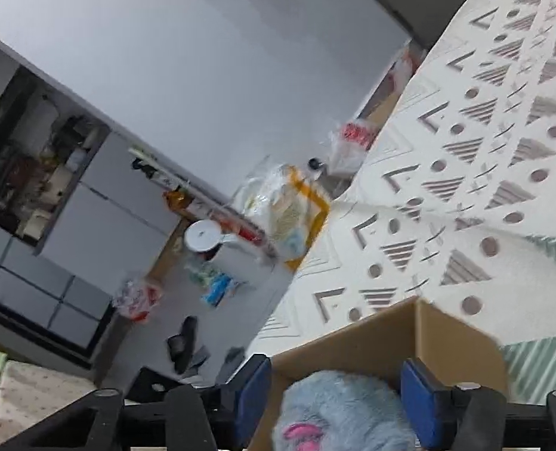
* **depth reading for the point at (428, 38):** 1.49 meters
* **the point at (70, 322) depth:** 2.85 meters
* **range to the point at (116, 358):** 2.60 meters
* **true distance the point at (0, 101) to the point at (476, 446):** 2.82 meters
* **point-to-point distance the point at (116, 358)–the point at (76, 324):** 0.50 meters
